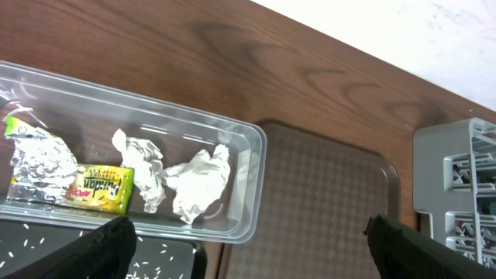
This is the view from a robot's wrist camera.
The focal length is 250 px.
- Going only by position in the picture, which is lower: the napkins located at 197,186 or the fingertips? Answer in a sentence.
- In the picture, the fingertips appear lower than the napkins located at 197,186.
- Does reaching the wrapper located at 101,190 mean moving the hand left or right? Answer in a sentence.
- Relative to my fingers, the wrapper located at 101,190 is on my left.
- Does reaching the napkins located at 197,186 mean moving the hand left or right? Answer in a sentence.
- Relative to my fingers, the napkins located at 197,186 is on my left.
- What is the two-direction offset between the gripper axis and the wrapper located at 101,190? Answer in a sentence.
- To line the gripper up with the wrapper located at 101,190 in its own frame, it should move 18.0 centimeters left and 11.7 centimeters down.
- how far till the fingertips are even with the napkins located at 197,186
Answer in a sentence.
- Moving straight along its axis, the tool tip reaches the level of the napkins located at 197,186 after 19.2 centimeters.
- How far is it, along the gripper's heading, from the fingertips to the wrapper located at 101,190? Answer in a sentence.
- Ignoring sideways offset, the wrapper located at 101,190 is ahead of the fingertips along the gripper's axis by 17.5 centimeters.
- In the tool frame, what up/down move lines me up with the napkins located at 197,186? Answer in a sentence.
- The gripper's vertical error to the napkins located at 197,186, expressed in its own frame, is 12.3 centimeters down.
